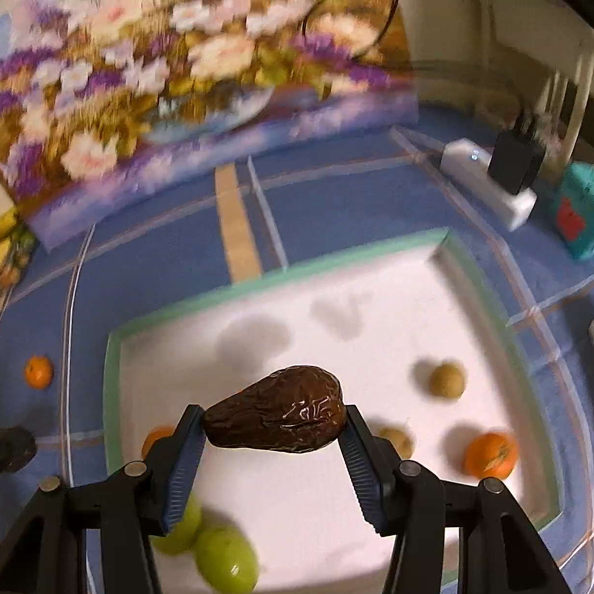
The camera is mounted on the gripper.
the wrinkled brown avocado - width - 3 centimetres
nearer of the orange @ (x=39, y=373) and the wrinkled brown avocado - The wrinkled brown avocado
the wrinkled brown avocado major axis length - 5 centimetres
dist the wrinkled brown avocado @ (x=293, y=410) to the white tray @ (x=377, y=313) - 14 centimetres
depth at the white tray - 21 centimetres
